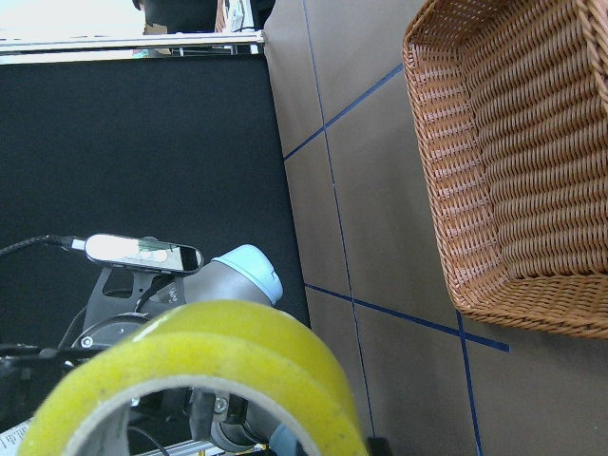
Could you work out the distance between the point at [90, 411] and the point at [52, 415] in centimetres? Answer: About 1.0 centimeters.
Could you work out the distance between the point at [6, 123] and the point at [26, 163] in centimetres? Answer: About 12.0 centimeters.
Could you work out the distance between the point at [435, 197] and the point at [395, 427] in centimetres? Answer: About 58.1 centimeters.
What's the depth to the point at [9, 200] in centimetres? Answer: About 119.6 centimeters.
